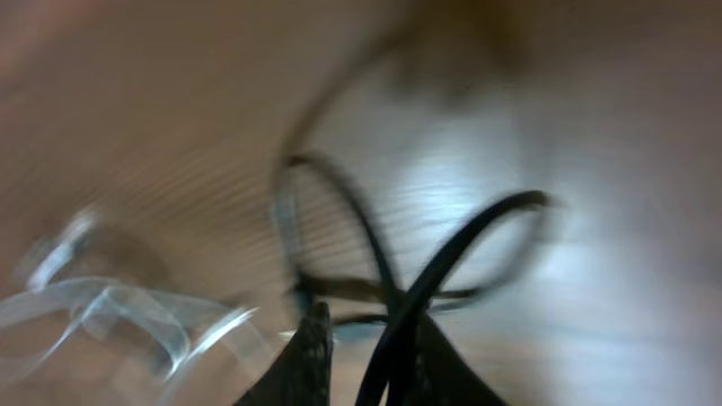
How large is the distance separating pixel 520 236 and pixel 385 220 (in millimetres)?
55

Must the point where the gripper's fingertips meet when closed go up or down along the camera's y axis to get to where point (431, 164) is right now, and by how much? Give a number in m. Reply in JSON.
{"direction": "up", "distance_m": 0.049}

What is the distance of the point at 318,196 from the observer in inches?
6.56

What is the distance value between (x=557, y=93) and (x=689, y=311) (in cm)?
10.0

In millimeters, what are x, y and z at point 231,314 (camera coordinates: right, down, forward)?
(-86, 77, 249)

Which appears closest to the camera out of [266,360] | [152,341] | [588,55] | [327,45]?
[588,55]

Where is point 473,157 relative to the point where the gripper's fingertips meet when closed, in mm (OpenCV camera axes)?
(42, -51, 37)

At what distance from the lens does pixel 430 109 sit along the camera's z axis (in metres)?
0.128

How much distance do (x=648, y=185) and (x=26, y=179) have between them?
1.133 feet

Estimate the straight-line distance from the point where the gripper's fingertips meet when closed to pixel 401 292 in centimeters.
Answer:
8.8

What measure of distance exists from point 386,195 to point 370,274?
0.047 metres

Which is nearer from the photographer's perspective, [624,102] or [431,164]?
[624,102]

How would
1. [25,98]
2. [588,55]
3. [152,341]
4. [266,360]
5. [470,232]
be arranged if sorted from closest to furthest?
[588,55]
[470,232]
[25,98]
[266,360]
[152,341]

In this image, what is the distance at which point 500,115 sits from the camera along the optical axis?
0.121 m

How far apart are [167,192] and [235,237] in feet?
0.149

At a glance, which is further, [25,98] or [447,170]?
[25,98]

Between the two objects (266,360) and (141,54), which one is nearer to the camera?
(141,54)

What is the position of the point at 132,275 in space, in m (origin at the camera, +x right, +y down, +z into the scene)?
(-0.167, 0.055, 0.270)

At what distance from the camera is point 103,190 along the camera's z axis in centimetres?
22.3

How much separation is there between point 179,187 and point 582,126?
0.613 ft

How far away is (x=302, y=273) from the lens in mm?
199

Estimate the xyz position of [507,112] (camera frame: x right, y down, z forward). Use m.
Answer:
(0.049, -0.029, 0.120)

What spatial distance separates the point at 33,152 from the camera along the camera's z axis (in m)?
0.227

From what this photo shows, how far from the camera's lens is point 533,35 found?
0.106 m

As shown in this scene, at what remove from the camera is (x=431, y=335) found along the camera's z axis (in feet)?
0.246

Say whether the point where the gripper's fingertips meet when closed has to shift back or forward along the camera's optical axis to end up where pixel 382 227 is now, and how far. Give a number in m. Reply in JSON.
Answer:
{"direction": "forward", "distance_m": 0.068}

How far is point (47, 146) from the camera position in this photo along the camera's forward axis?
218mm
